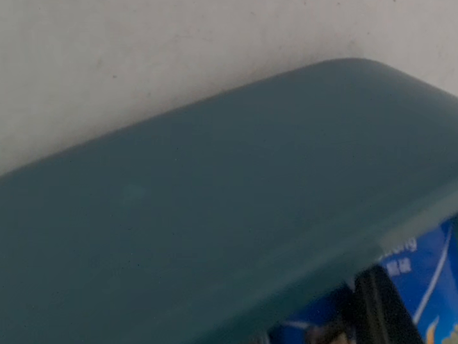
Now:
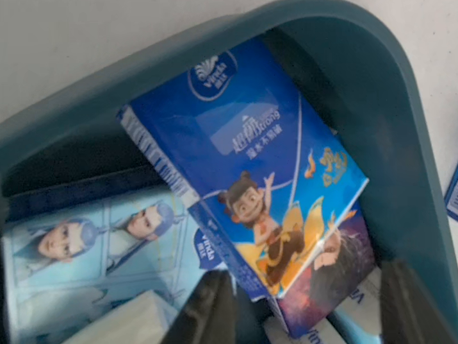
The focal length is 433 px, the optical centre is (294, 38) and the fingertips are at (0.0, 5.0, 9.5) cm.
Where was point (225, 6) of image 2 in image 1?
[339, 40]
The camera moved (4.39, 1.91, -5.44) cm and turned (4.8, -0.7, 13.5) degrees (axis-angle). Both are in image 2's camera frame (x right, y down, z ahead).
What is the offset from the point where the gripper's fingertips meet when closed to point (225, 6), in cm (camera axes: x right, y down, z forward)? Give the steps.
Match in image 1: (339, 40)
Lens distortion: small
Corrected for the turn = (339, 40) rotated by (-4.8, 0.7, -13.5) degrees = (348, 65)
Parallax in x = 348 − 225 = 123 px
Pixels from centre = 348 − 294 = 54 px
Depth = (focal length × move right − pixels from centre × move ahead) ÷ parallax = (433 × 4.39 − 54 × (-5.44)) ÷ 123 = (1900.87 − (-293.76)) ÷ 123 = 2194.63 ÷ 123 = 17.8 cm
Right of the camera = (x − centre x) × depth ÷ focal length = (225 − 294) × 17.8 ÷ 433 = -2.8 cm
Down from the camera = (y − centre y) × depth ÷ focal length = (6 − 38) × 17.8 ÷ 433 = -1.3 cm
Offset = (right, down, depth) − fingertips = (-2.8, -1.3, 17.8) − (0.0, 5.0, 9.5) = (-2.8, -6.3, 8.3) cm
Between the fingers? no
